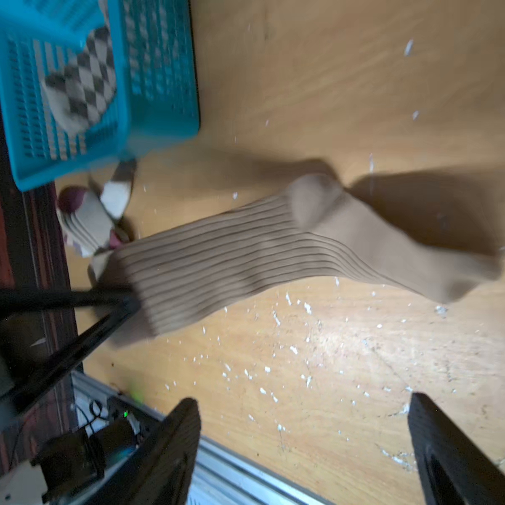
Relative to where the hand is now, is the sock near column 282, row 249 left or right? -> left
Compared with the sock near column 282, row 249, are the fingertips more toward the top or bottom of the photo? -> bottom
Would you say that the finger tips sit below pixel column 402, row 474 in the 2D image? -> no
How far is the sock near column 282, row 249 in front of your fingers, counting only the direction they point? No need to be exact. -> about 15 centimeters
